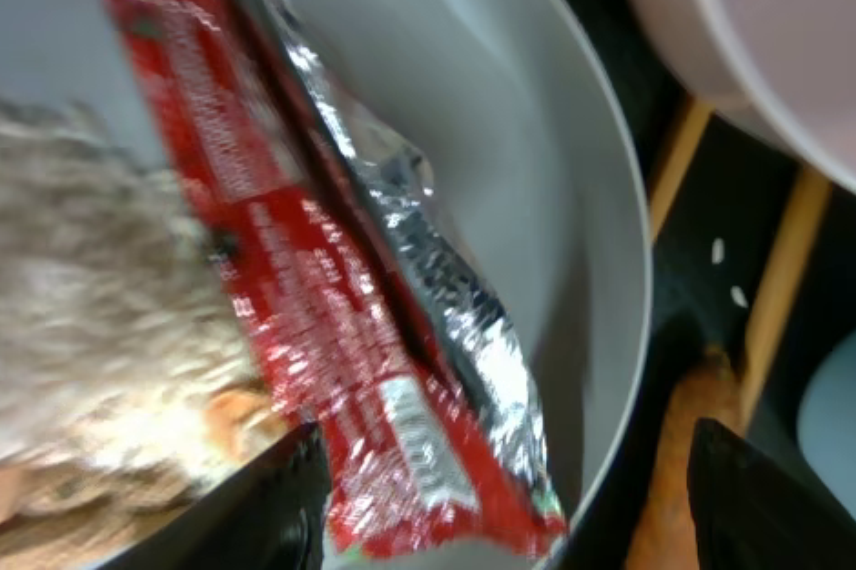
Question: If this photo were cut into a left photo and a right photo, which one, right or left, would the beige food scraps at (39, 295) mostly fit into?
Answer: Left

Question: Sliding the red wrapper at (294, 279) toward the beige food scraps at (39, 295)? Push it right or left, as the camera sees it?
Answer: Left

